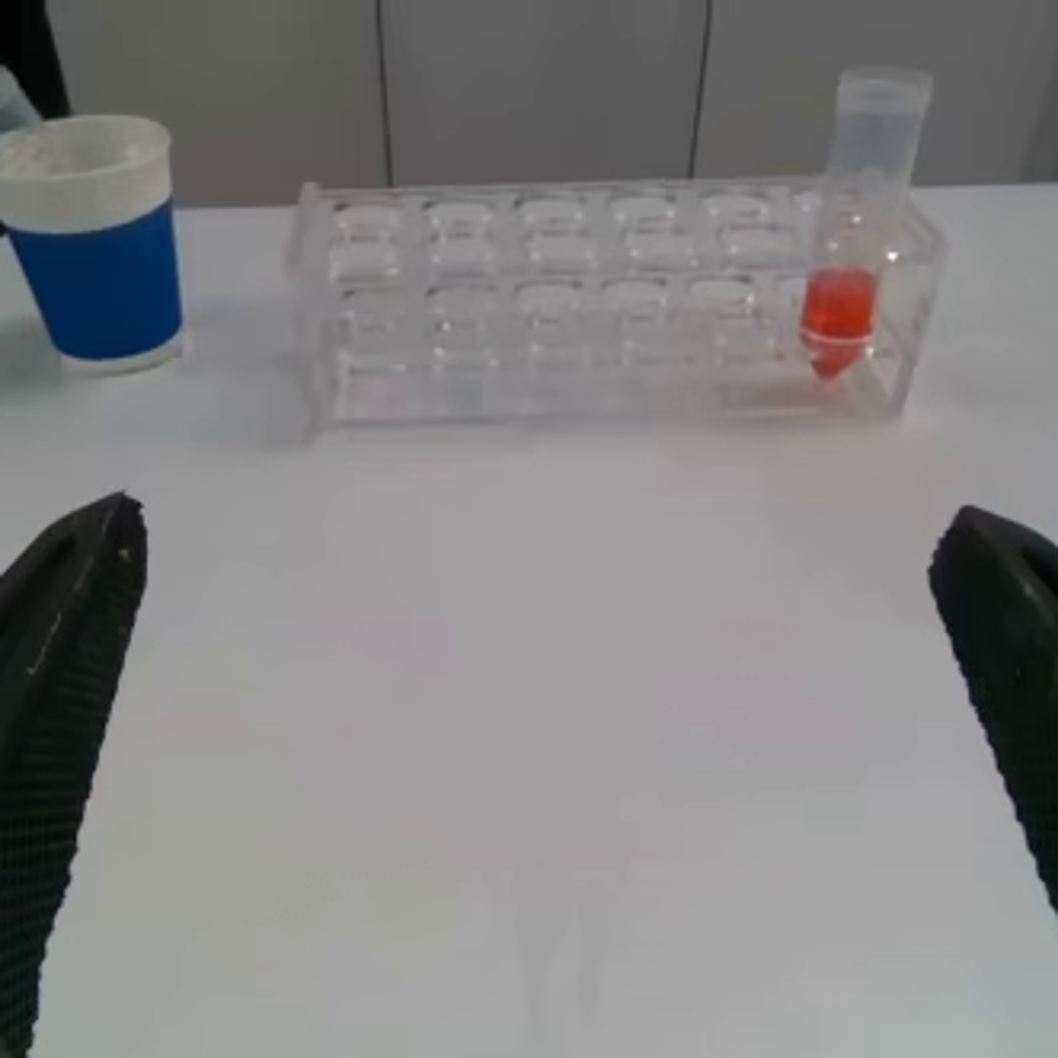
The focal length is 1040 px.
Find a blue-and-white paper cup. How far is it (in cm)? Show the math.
Pixel: (100, 244)
Edge pixels: (69, 120), (88, 369)
Apparent span = √((88 - 69)² + (369 - 120)²) = 250 px
Actual span ≈ 10.7 cm
Depth = focal length × actual span / apparent span = 1040 × 10.7 / 250 = 44.5 cm
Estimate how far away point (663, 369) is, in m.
0.407
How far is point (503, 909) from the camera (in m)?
0.252
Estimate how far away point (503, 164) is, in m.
1.358
